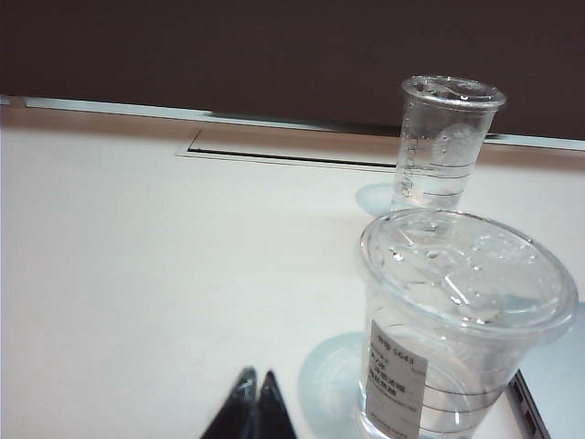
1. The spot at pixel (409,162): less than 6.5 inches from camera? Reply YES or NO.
NO.
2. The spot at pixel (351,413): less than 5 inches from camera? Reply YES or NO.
NO.
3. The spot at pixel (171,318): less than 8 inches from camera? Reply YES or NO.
NO.
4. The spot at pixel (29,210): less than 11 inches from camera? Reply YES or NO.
NO.
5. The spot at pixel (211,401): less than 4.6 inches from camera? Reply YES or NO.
NO.
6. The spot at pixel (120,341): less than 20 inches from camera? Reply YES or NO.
YES.
